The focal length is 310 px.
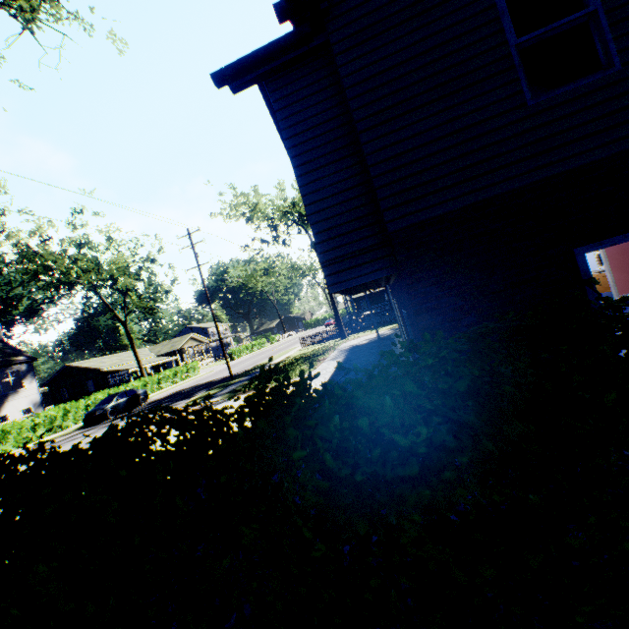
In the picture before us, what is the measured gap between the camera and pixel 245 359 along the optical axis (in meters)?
45.4

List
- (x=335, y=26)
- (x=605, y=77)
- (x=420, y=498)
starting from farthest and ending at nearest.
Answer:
(x=335, y=26)
(x=605, y=77)
(x=420, y=498)

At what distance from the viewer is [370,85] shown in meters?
4.43

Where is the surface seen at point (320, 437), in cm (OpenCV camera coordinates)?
(3, 65, 166)

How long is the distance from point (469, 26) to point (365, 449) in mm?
5473

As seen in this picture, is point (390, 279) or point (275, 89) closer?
point (275, 89)

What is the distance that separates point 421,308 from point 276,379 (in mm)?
2709

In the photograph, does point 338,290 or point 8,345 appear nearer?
point 338,290

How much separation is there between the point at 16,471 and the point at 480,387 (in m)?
3.94

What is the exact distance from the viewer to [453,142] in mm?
4230

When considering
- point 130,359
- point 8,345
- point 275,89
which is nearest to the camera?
point 275,89

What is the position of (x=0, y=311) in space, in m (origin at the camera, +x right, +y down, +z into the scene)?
(-58.35, -0.64, 58.44)

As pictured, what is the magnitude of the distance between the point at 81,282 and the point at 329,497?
39.8 m

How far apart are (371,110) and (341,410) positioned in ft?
14.6

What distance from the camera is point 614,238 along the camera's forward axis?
388 centimetres

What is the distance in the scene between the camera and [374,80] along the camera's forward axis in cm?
441

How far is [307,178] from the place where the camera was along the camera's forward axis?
17.2 ft

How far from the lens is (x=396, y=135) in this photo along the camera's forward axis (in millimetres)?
4383

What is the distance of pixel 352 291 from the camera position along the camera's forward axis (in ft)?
22.0

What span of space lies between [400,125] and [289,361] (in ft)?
72.9

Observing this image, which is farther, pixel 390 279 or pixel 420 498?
pixel 390 279

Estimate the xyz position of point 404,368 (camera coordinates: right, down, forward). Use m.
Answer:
(0.60, 0.36, 2.11)

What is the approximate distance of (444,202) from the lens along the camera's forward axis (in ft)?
14.1
